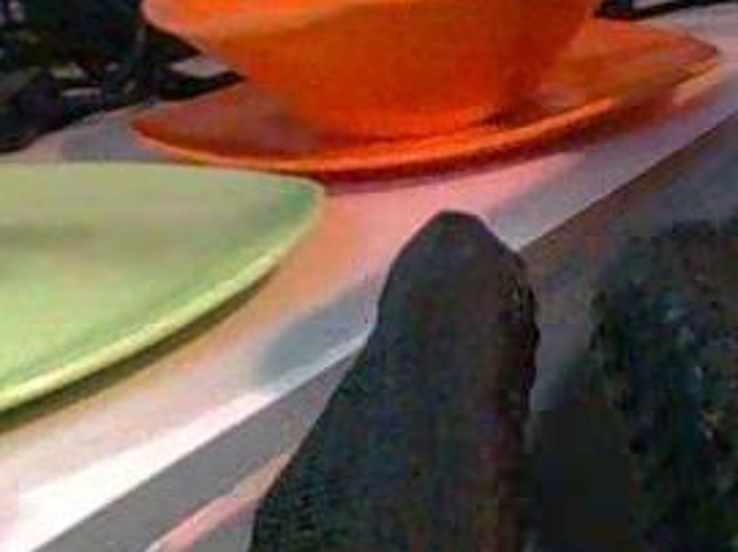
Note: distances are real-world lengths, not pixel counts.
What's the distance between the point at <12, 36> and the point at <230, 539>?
51.7 cm
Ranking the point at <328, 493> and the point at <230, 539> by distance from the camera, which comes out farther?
the point at <230, 539>
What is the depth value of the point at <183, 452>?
22.4 cm
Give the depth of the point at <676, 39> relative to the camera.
41.2 cm
